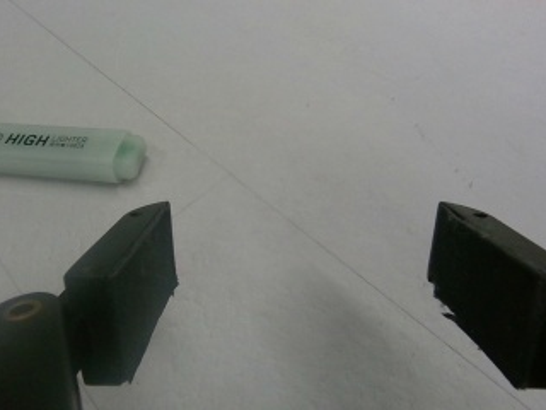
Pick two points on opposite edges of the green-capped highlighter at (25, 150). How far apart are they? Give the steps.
Physical size ≈ 2.3 cm
Endpoints: (24, 174), (27, 124)
Size in the image = √((27 - 24)² + (174 - 124)²) = 50 px
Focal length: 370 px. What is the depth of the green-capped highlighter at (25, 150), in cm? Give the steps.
Depth = focal length · physical size / size in the image = 370 · 2.3 / 50 = 17.0 cm
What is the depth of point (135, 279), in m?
0.074
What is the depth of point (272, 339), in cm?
12.6
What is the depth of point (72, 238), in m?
0.148
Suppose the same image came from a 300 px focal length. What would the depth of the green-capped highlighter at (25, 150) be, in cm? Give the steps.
Depth = focal length · physical size / size in the image = 300 · 2.3 / 50 = 13.8 cm
